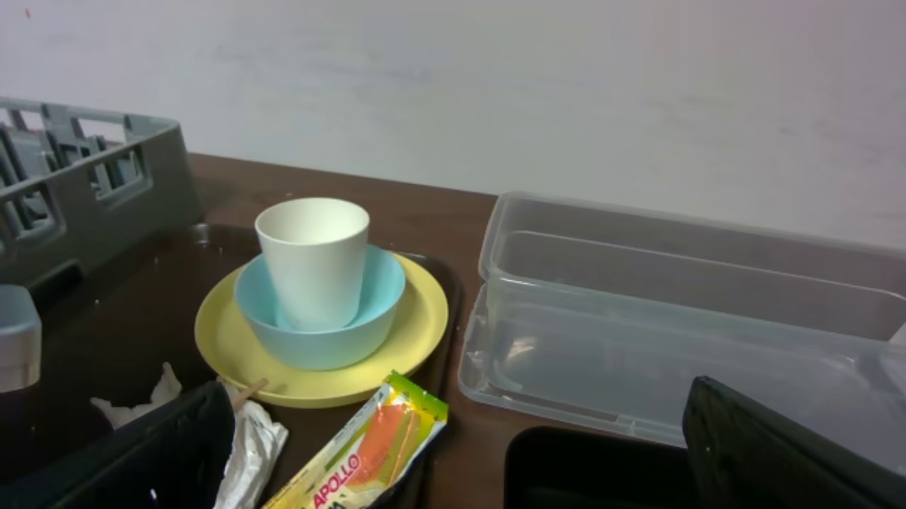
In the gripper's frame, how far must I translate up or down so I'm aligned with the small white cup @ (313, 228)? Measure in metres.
Down by 0.055 m.
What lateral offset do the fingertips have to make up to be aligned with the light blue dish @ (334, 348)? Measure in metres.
Left by 0.076 m.
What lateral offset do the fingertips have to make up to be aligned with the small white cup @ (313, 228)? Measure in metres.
Left by 0.103 m.
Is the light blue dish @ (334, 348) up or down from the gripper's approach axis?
Down.
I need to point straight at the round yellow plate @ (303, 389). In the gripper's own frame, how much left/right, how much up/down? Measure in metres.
Left by 0.096 m, down by 0.135 m.
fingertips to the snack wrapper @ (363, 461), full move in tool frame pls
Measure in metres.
Left by 0.047 m, down by 0.135 m, forward by 0.106 m.
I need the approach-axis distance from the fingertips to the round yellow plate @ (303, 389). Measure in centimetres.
Around 16.3 cm.
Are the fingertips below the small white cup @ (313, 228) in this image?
Yes.
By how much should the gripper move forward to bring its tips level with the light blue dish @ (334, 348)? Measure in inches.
Around 7.0 in.
